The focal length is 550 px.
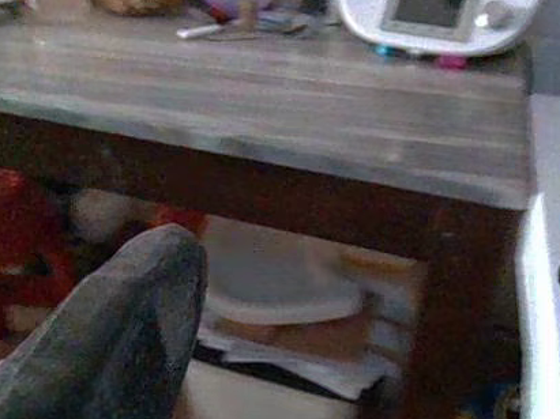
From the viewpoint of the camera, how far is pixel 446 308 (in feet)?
1.502

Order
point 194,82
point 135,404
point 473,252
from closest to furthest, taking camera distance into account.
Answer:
point 135,404, point 473,252, point 194,82

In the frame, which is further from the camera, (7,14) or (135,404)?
(7,14)

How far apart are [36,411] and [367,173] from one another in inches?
14.63

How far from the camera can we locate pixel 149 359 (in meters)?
0.075

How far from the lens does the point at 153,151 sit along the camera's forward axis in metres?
0.489

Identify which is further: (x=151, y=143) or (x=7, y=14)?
(x=7, y=14)

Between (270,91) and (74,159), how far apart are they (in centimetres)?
19.5

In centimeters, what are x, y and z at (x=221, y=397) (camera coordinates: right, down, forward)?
(-9.7, 31.6, 93.3)

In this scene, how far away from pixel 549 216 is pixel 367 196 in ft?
0.456

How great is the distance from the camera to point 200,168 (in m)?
0.477

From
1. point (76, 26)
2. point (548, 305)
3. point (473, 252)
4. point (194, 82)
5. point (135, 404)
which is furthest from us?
point (76, 26)

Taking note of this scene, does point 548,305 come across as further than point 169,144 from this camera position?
No

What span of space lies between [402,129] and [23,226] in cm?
67.6

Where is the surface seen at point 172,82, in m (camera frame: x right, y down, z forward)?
(-0.106, -0.127, 0.568)

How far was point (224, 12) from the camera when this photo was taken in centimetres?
90.8

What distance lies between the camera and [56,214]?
975mm

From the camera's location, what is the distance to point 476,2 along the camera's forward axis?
2.316 feet

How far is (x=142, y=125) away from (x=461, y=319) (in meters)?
0.311

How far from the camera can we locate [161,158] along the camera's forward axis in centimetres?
49.0

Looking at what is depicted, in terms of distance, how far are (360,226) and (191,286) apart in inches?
14.59

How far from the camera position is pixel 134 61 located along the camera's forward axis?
634 millimetres

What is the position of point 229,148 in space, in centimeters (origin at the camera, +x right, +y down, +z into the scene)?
(-3.9, -4.8, 44.8)
